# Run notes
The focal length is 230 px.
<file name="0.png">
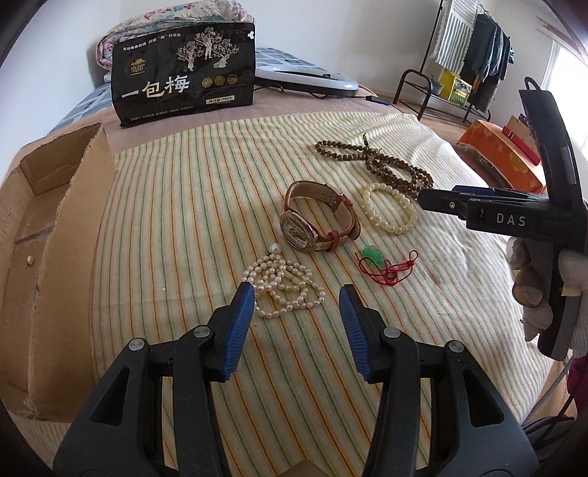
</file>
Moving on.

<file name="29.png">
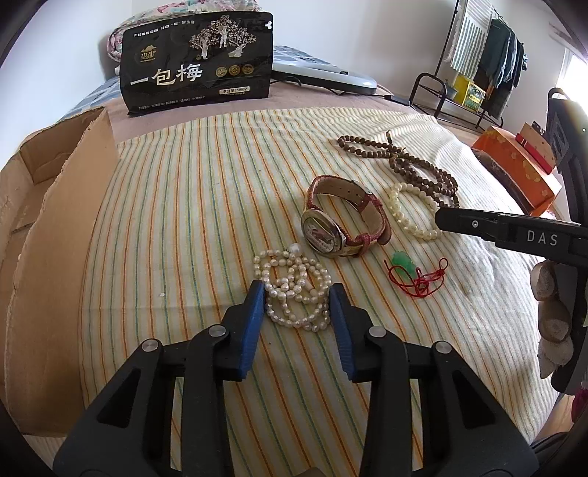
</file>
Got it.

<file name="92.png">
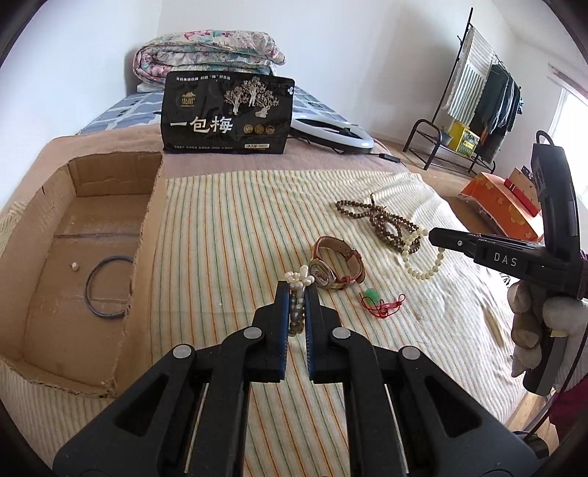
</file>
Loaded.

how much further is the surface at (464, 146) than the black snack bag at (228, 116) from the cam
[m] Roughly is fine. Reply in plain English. Taking the black snack bag at (228, 116) as the reference, the surface at (464, 146) is farther away by 1.31 m.
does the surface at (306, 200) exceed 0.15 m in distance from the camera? Yes
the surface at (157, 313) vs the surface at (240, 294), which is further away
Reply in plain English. Of the surface at (157, 313) and the surface at (240, 294), the one with the larger depth is the surface at (240, 294).
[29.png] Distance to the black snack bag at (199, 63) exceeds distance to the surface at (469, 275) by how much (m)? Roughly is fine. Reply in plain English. The difference in camera distance, the black snack bag at (199, 63) minus the surface at (469, 275), is 0.09 m.
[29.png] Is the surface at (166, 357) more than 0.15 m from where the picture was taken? No
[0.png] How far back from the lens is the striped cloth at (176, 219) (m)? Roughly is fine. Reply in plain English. The z-distance from the camera to the striped cloth at (176, 219) is 0.16 m.
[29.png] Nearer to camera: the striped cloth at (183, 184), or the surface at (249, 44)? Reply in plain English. Of the striped cloth at (183, 184) and the surface at (249, 44), nearest the camera position is the striped cloth at (183, 184).
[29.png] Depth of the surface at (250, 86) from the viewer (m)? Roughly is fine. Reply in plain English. Along the camera's viewing axis, the surface at (250, 86) is 0.29 m out.
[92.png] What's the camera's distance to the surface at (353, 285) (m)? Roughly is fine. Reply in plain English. The depth at the surface at (353, 285) is 0.23 m.
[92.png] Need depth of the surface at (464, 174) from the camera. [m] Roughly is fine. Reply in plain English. The surface at (464, 174) is at a depth of 2.08 m.
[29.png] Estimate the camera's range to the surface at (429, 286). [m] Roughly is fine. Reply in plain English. The depth of the surface at (429, 286) is 0.14 m.
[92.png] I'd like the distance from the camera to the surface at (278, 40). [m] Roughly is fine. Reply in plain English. The surface at (278, 40) sits 1.14 m from the camera.
